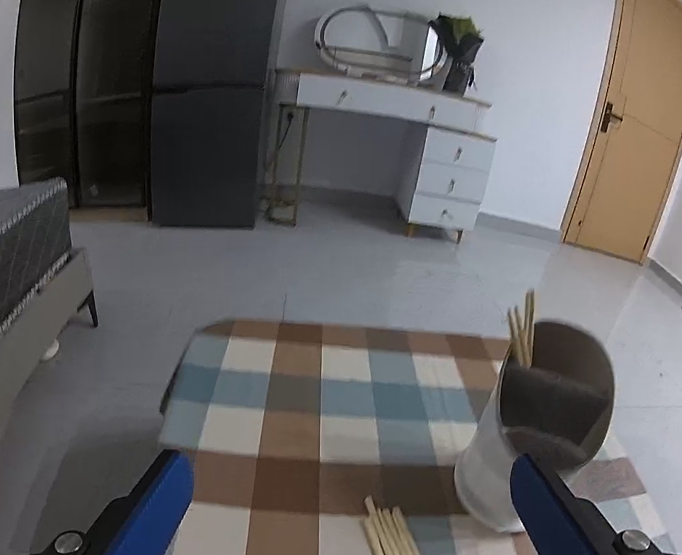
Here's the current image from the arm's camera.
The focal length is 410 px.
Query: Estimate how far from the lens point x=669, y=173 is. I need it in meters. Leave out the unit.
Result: 2.221
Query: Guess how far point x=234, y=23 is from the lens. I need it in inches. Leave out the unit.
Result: 52.9
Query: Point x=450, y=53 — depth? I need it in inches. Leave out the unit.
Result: 71.6
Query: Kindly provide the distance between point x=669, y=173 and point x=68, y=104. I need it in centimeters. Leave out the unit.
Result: 372.4
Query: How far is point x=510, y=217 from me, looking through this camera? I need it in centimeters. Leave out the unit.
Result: 240.4
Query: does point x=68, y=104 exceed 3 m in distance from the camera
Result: No
